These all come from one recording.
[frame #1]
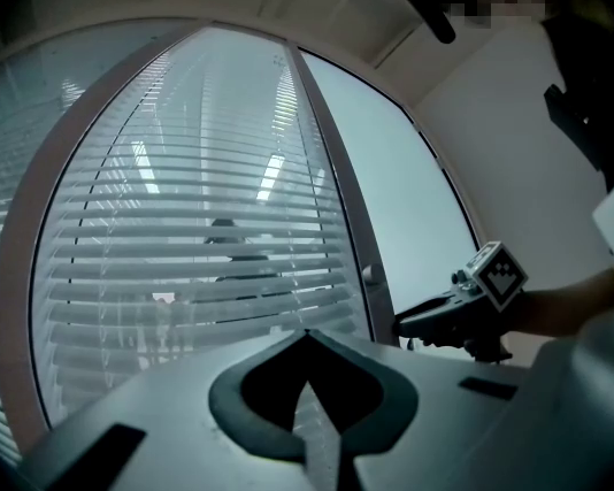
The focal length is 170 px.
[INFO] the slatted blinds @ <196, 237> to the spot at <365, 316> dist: 22.9 cm
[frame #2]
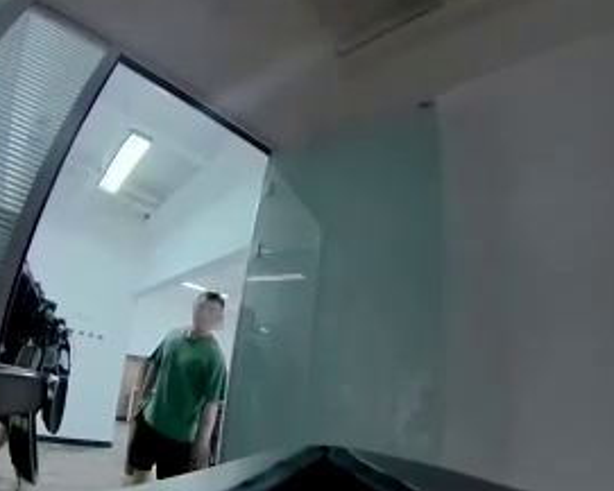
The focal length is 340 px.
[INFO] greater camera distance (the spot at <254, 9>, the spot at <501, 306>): the spot at <254, 9>
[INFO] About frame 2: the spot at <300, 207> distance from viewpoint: 159.2 cm
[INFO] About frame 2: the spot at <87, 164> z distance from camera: 404.4 cm
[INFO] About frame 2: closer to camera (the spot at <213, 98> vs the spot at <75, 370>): the spot at <213, 98>
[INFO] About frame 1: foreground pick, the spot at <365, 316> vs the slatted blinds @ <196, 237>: the slatted blinds @ <196, 237>
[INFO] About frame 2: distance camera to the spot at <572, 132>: 100.0 cm
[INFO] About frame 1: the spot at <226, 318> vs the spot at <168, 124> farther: the spot at <168, 124>
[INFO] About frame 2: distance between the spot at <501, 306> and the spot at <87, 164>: 479.9 cm
